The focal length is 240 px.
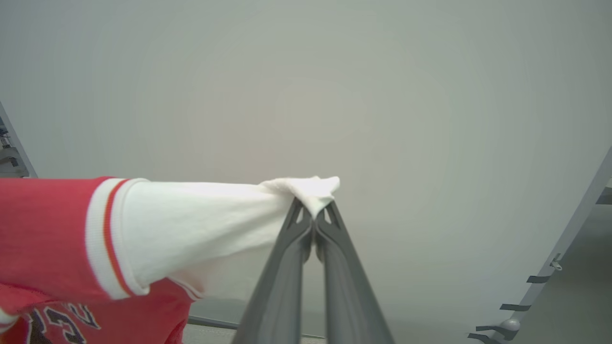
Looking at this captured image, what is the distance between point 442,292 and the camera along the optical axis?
18.21 inches

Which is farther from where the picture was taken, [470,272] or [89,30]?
[470,272]

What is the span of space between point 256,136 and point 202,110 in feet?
0.293

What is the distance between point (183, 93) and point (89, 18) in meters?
0.171

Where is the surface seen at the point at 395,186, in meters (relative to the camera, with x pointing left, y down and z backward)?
(-0.146, 0.026, -0.381)

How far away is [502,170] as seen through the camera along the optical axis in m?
0.356

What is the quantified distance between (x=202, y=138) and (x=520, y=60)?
1.526 ft

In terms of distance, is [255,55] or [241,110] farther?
[241,110]

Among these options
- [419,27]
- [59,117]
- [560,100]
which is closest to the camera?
[419,27]

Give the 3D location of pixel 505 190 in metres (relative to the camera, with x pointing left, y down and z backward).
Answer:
(-0.320, 0.032, -0.368)

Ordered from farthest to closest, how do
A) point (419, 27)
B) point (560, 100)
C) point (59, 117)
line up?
1. point (59, 117)
2. point (560, 100)
3. point (419, 27)

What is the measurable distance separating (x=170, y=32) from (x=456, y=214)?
1.696 feet

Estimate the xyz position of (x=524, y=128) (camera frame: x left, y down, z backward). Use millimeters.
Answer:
(-320, -62, -333)

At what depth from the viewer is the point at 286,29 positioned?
296mm

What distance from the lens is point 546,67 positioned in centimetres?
30.2

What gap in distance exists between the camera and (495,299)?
1.438ft

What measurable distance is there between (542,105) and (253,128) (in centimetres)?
42.0

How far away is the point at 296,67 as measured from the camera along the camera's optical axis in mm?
307

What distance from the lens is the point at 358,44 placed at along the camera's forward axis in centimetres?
29.7

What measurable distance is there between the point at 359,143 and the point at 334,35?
15.2cm

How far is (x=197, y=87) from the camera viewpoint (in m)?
0.346

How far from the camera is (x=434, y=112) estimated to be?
0.326m

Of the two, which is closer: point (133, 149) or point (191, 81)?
point (191, 81)
